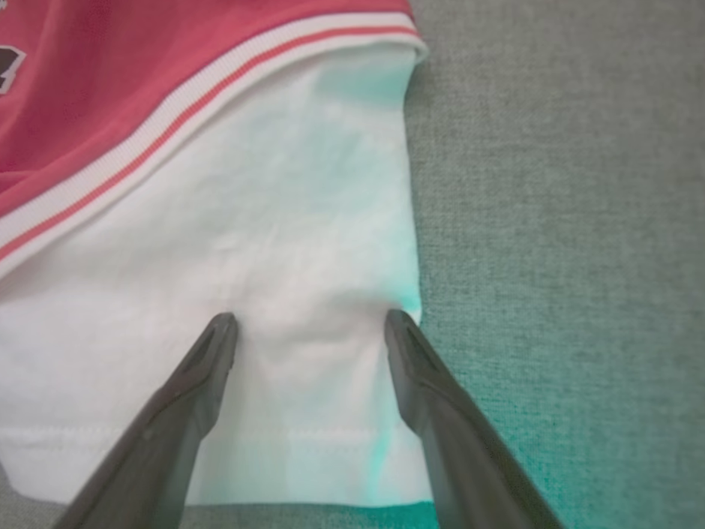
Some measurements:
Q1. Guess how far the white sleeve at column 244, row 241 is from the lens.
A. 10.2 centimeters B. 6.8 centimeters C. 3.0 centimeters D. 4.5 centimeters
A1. A. 10.2 centimeters

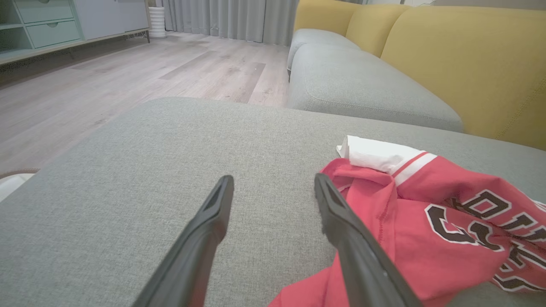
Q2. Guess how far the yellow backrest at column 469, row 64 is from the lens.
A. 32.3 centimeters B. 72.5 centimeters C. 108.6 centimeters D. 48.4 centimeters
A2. B. 72.5 centimeters

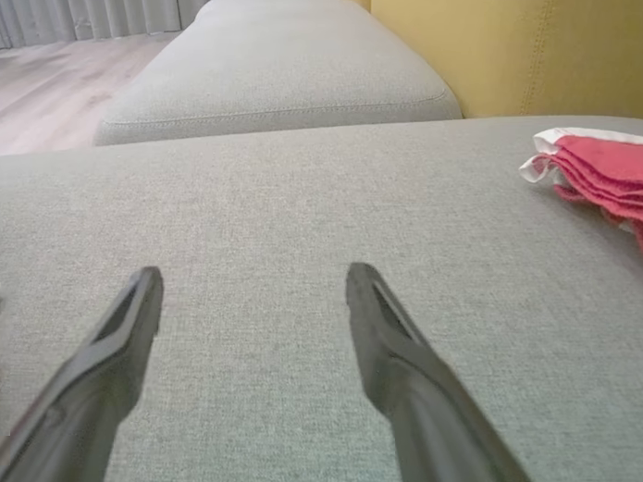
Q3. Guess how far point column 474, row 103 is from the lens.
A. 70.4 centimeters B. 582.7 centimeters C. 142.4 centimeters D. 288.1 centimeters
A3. A. 70.4 centimeters

